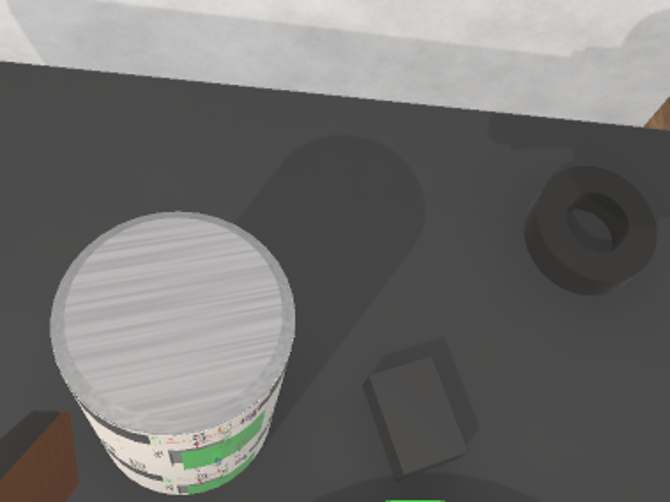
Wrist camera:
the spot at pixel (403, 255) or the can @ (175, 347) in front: The can @ (175, 347)
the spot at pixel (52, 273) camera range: 36.5 centimeters
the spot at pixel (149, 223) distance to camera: 24.7 centimeters
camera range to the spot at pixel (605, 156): 42.7 centimeters
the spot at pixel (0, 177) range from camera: 37.9 centimeters
